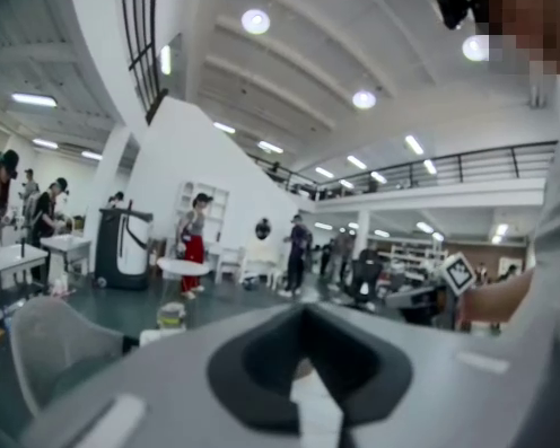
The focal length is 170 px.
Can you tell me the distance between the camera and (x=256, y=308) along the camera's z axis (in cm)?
241.0

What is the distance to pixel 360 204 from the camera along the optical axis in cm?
474.5

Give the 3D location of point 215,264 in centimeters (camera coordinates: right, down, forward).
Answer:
(-144.4, 89.6, 365.1)

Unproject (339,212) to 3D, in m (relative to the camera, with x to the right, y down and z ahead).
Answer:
(2.211, -0.424, 6.081)

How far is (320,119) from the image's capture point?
5.991m

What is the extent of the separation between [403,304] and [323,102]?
7179mm

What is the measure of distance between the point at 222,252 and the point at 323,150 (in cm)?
614.6

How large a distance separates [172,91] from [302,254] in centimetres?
638.2

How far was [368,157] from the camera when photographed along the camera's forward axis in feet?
22.828

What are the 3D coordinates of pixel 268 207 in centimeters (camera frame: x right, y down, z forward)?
(-29.6, -41.7, 418.4)

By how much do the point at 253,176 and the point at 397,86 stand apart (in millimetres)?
5371

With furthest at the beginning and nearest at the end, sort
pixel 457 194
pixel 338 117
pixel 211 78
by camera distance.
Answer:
pixel 338 117
pixel 211 78
pixel 457 194

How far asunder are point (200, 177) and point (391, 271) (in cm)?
490.7

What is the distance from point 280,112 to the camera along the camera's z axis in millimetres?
6348

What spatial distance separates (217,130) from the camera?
3.537 meters

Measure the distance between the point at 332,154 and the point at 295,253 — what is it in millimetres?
5195

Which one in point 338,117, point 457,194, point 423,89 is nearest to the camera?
point 457,194

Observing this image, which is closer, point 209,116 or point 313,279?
point 313,279

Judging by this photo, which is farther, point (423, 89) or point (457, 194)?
point (423, 89)

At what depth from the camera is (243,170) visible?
3848 millimetres

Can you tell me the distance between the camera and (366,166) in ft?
25.397

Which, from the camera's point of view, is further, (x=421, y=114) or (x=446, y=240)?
(x=446, y=240)

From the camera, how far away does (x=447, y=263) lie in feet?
0.756
